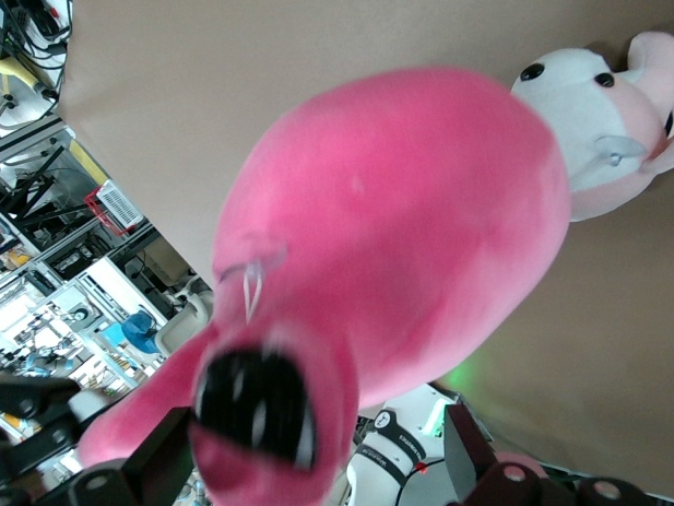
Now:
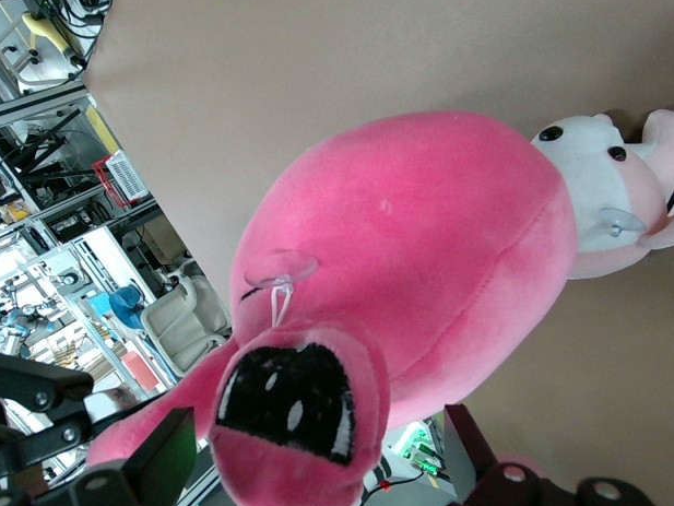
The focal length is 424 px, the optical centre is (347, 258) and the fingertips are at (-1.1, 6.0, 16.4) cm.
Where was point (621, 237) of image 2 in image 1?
[621, 166]
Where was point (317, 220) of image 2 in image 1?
[287, 201]
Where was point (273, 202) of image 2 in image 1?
[243, 182]
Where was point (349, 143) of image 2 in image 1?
[320, 112]
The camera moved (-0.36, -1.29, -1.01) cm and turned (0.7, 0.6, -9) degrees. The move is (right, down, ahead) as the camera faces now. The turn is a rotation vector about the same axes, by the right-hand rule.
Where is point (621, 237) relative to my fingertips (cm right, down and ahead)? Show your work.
Same point in image 1: (621, 166)
Lens distortion: small
Corrected for the turn = (621, 166) rotated by (-0.7, -0.6, 9) degrees = (625, 215)
Shift in y = 215 - 237 = -22 px
Pixels from centre = 215 - 258 = -43 px
Depth = (focal length * move down - pixels from centre * move ahead) / shift = (424 * (-1.29) - (-43) * (-1.01)) / (-22) = (-546.96 - 43.43) / (-22) = -590.39 / (-22) = 26.8 cm
Right of the camera ~ 17.5 cm
Down from the camera ~ -1.3 cm
From the fingertips = (right, down, depth) - fingertips = (17.5, -1.3, 26.8) - (-1.1, 6.0, 16.4) = (18.6, -7.3, 10.4) cm
Is that point where the fingertips would close? no
